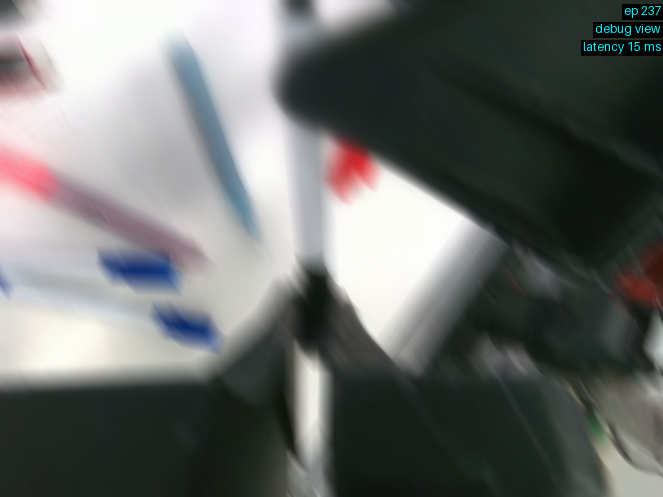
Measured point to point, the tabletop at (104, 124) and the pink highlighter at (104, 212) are 4.1 cm apart.
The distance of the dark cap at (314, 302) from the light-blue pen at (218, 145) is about 12.8 cm.
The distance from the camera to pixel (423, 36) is 7.8 cm.
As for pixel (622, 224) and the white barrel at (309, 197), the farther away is the white barrel at (309, 197).
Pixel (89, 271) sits 18.8 cm from the camera.
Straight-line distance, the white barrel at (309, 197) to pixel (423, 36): 5.1 cm.
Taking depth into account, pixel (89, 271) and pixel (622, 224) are 20.3 cm apart.
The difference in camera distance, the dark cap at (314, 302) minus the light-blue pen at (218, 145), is -8.8 cm.
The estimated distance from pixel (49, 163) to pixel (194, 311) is 10.1 cm.
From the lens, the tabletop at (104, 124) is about 18.8 cm away.
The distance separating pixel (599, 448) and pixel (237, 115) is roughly 78.8 cm.
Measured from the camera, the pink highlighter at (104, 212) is 18.8 cm away.
